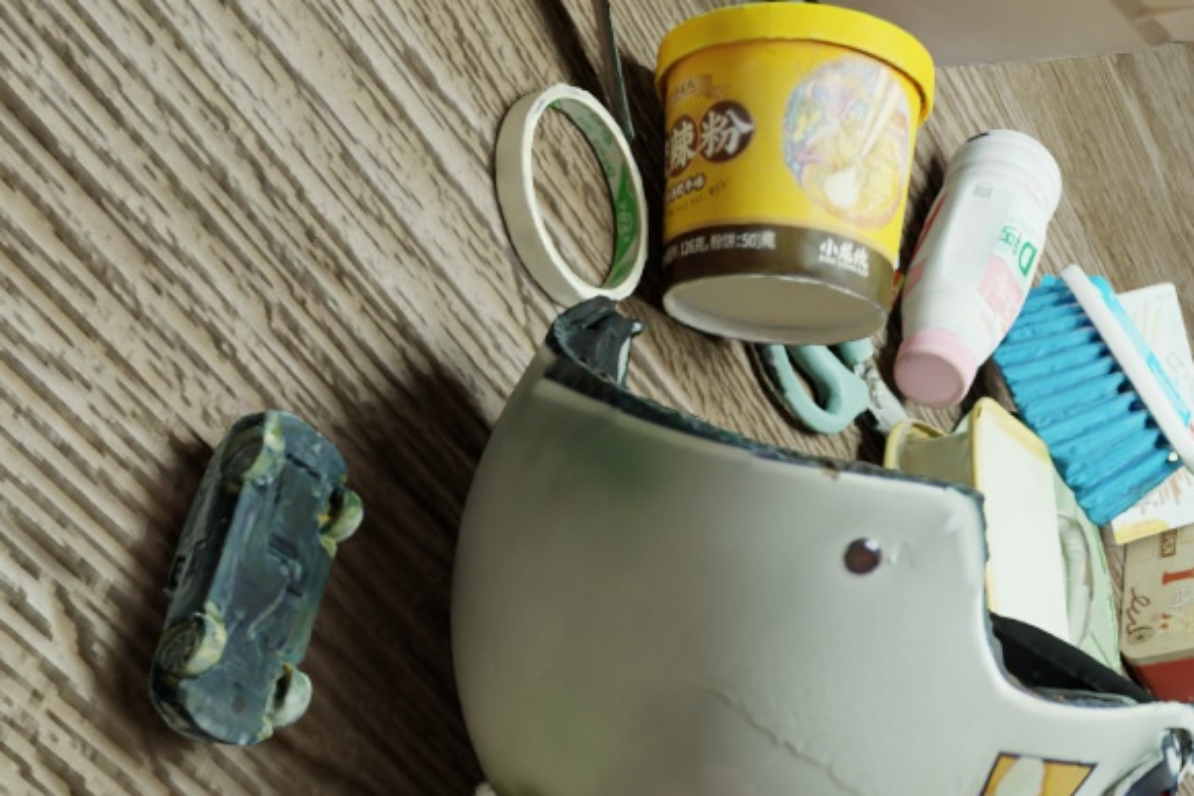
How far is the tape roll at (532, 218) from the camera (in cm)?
72.3
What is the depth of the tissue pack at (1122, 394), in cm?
116.5
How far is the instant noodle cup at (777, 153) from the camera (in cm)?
78.7
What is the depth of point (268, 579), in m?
0.488
